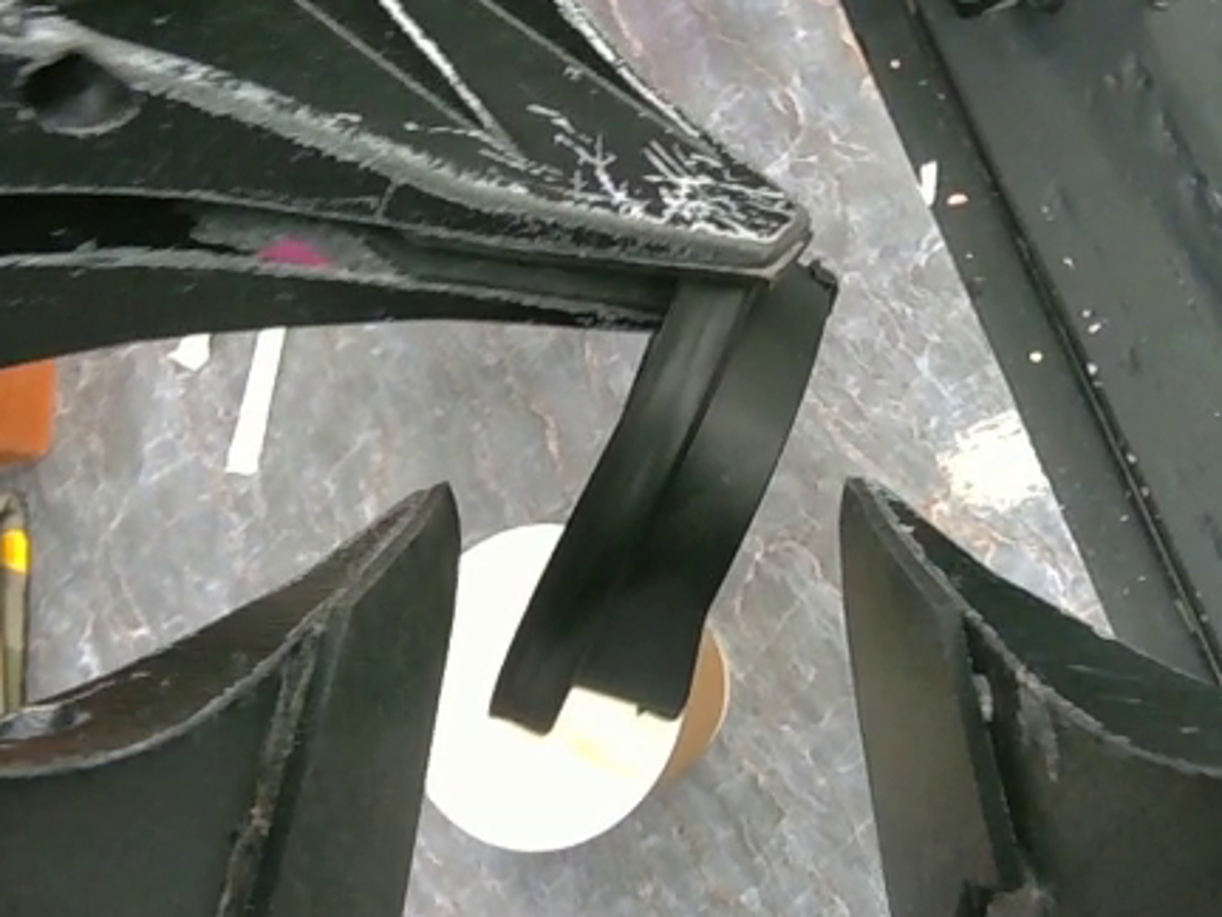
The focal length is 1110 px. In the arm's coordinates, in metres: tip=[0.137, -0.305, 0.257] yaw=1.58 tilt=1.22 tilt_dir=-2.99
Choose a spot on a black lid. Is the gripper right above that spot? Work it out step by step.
Black lid: pixel (671, 485)
Spot straight below the gripper: (646, 513)
Error right in the image ≈ 0.010 m
Error up in the image ≈ 0.000 m
Image right, in the arm's axes = (cos(yaw), sin(yaw)) = (cos(1.58), sin(1.58)) = (-0.009, 1.000)
Image up, in the arm's axes = (-sin(yaw), cos(yaw)) = (-1.000, -0.009)
Move = error right · image right + error up · image up = 0.010 · (-0.009, 1.000) + 0.000 · (-1.000, -0.009) = (0.000, 0.010) m
Target = tip + move = (0.137, -0.305) + (0.000, 0.010) = (0.137, -0.295) m
Distance to move = √(0.000² + 0.010²) = 0.010 m
Lined up (within 0.02 m)? 0.010 < 0.02, so yes
